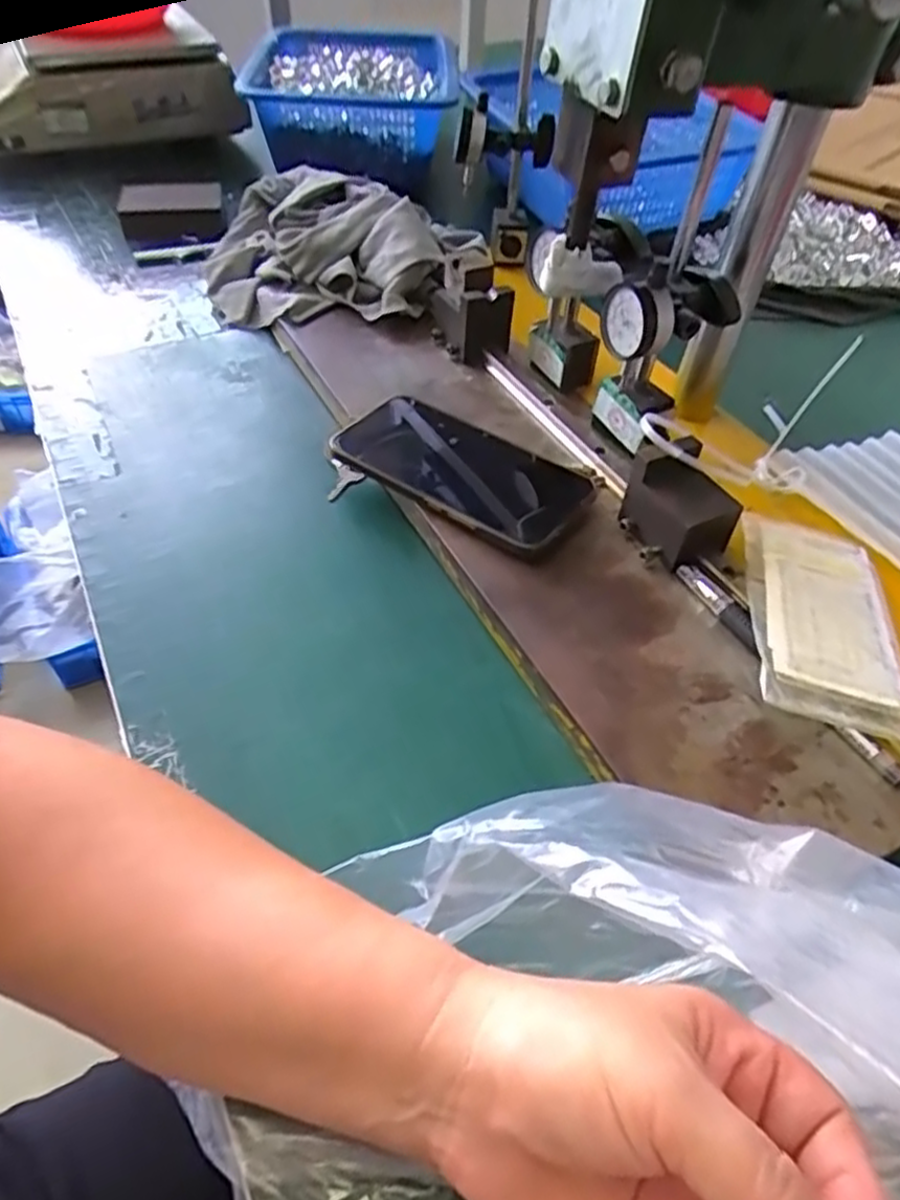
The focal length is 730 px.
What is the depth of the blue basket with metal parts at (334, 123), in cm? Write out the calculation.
Opposite edges: (237, 90), (459, 90)
Physical size ≈ 25.9 cm
Size in the image = 459 - 237 = 222 px
Distance = focal length * physical size / size in the image = 730 * 25.9 / 222 = 85.2 cm
